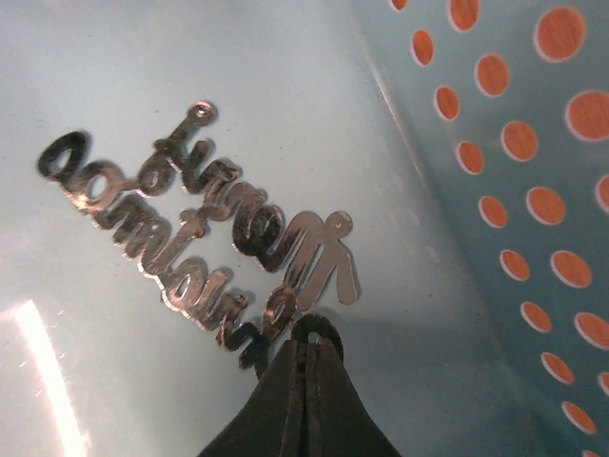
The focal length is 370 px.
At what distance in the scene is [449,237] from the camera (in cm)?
11.5

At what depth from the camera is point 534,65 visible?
2.66 inches

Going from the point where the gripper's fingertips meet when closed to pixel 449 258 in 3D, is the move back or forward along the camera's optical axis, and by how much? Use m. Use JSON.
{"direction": "forward", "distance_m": 0.019}

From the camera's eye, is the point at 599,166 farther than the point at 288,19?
No

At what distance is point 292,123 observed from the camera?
10.8 centimetres

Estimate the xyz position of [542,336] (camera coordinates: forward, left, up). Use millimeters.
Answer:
(99, -64, -29)

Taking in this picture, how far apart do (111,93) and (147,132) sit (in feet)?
0.046

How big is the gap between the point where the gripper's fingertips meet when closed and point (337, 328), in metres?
0.013

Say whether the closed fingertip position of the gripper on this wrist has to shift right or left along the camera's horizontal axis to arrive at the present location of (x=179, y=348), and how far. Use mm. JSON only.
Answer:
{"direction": "left", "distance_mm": 36}

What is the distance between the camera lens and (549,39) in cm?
6.3

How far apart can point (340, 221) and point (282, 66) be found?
48mm

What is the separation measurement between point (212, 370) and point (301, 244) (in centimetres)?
4.3

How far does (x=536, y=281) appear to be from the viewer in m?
0.092

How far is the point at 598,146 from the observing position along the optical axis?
64mm

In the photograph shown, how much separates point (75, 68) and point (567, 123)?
0.116 meters

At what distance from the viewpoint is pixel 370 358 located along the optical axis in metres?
0.107

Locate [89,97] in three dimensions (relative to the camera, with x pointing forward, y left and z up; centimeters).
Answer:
(9.9, 5.8, 3.5)

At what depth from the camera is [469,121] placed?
3.46 inches

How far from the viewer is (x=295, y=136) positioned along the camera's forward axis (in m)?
0.108

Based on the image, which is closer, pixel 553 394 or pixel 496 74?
pixel 496 74

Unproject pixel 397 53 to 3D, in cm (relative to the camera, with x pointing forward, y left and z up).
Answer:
(10.0, -2.5, 4.7)

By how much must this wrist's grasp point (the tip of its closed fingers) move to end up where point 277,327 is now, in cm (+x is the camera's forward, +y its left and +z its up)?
(1.0, 0.9, 0.4)

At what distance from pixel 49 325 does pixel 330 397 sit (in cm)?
7.9

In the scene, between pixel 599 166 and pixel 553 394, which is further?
pixel 553 394

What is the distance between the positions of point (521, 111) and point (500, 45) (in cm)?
1.4
